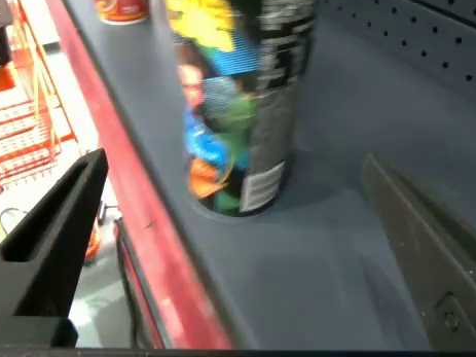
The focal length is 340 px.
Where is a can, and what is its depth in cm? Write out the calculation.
Location: (117, 5)
Endpoints: (96, 5), (147, 5)
Size in pixels = 147 - 96 = 51 px
Actual size ≈ 6.2 cm
Depth = focal length · actual size / size in pixels = 340 · 6.2 / 51 = 41.3 cm
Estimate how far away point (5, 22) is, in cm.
57.1
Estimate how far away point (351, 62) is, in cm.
35.7
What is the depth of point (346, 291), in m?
0.202
